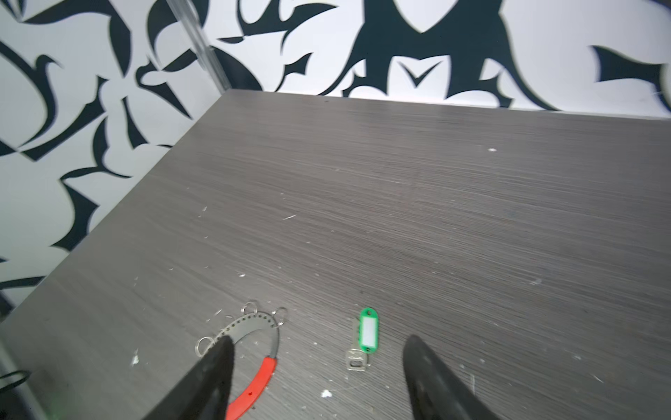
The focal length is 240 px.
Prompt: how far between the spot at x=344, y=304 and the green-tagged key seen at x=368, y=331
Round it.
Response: 0.04 m

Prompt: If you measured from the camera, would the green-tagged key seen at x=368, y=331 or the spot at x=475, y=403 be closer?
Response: the spot at x=475, y=403

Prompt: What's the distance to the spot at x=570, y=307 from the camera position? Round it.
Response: 0.26 m

